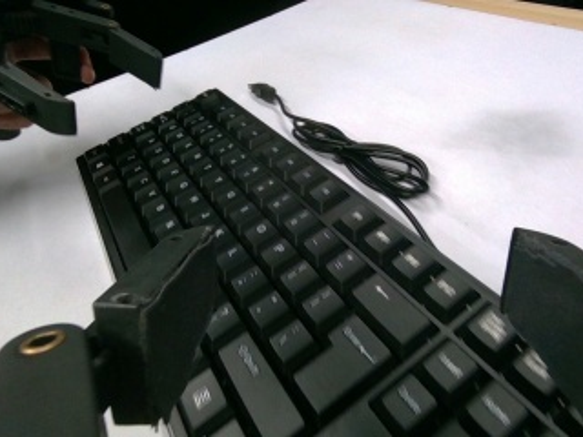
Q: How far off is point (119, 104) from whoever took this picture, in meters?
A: 0.420m
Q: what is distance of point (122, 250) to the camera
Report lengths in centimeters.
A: 22.6cm
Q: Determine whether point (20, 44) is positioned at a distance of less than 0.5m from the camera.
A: yes
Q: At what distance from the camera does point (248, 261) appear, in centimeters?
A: 19.3cm
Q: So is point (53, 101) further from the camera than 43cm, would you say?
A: no
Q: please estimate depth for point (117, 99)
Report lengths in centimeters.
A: 43.2cm
